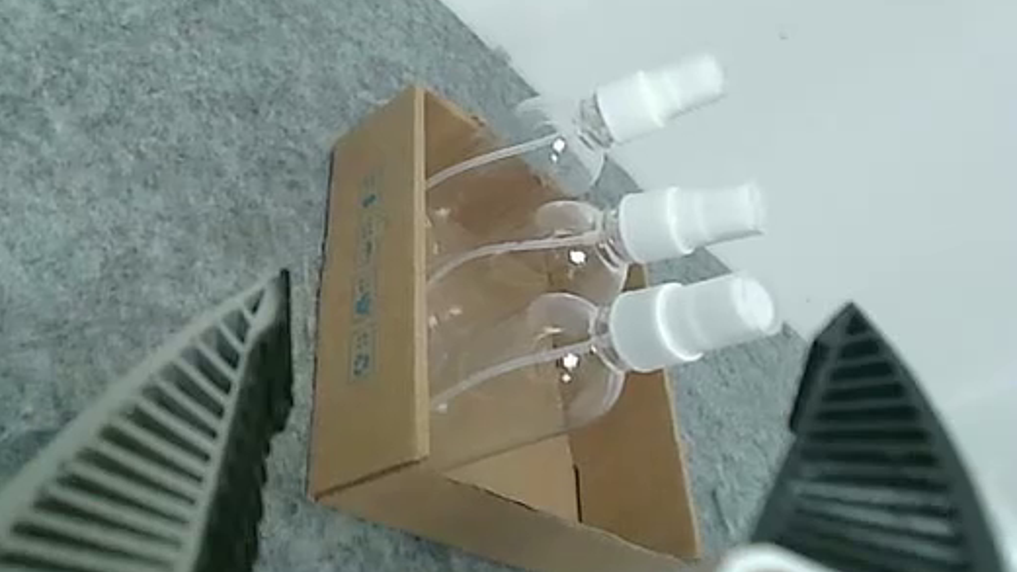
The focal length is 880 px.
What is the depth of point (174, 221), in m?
0.265
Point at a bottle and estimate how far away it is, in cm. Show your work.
Pixel: (541, 373)
Edge pixels: (559, 293), (612, 404)
Span in pixels = √((612 − 559)² + (404 − 293)²) = 123 px
Actual span ≈ 3.7 cm
Depth = focal length × actual span ÷ span in pixels = 880 × 3.7 ÷ 123 = 26.5 cm
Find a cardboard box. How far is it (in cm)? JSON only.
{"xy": [588, 506], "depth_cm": 33.1}
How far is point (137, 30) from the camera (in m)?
0.291
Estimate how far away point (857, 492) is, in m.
0.090
